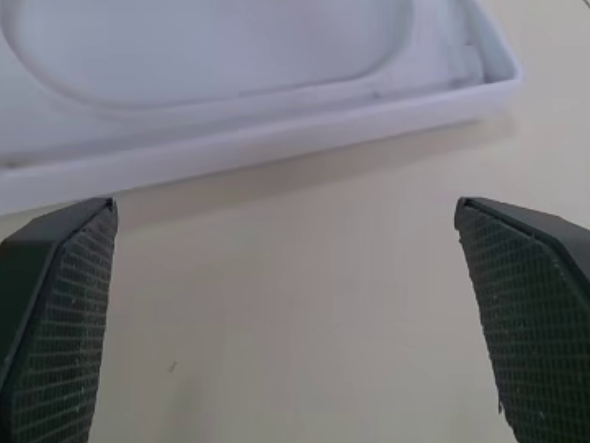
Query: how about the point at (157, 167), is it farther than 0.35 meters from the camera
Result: Nope.
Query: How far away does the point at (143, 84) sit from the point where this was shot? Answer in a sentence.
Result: The depth is 0.170 meters.
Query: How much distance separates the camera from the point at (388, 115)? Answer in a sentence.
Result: The depth is 0.196 meters.
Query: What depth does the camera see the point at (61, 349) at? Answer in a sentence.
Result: Its depth is about 0.071 meters.
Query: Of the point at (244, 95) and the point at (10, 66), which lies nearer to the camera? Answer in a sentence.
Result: It looks like the point at (10, 66) is nearer.
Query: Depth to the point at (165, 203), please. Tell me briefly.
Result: Roughly 0.163 meters from the viewpoint.
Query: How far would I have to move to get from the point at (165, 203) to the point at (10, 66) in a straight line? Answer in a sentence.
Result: The distance is about 0.051 meters.
